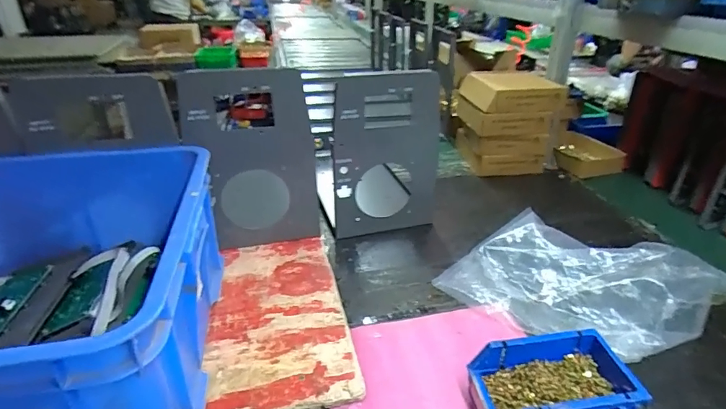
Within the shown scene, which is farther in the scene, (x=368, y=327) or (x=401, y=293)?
(x=401, y=293)

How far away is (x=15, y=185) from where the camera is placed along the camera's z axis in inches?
25.80

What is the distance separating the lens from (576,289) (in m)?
0.651

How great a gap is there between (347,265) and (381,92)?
1.002ft

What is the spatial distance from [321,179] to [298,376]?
645mm

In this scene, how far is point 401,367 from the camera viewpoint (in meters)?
0.563

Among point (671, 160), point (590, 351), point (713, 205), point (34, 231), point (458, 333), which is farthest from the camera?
point (671, 160)

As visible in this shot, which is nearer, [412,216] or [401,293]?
[401,293]

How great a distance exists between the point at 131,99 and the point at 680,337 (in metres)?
0.821

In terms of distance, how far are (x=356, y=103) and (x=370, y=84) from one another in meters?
0.041

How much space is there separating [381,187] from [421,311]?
0.460 m

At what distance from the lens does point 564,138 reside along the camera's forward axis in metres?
1.335

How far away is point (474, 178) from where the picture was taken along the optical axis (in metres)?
1.101

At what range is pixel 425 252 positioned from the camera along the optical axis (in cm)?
80.0

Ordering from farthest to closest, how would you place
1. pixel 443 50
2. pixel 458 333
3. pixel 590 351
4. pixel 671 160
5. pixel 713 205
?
pixel 443 50
pixel 671 160
pixel 713 205
pixel 458 333
pixel 590 351

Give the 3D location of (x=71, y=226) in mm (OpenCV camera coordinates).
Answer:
(-443, 33, 697)

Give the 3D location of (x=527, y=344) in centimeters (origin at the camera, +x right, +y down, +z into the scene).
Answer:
(19.4, 16.4, 50.1)

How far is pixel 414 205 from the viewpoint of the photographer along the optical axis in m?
0.895

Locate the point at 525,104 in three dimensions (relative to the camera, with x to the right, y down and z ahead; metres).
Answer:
(0.393, -0.239, 1.026)

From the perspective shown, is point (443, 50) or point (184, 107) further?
point (443, 50)

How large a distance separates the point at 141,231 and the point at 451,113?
39.80 inches

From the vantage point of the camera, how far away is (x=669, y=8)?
75.2 cm

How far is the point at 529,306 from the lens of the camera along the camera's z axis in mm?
653
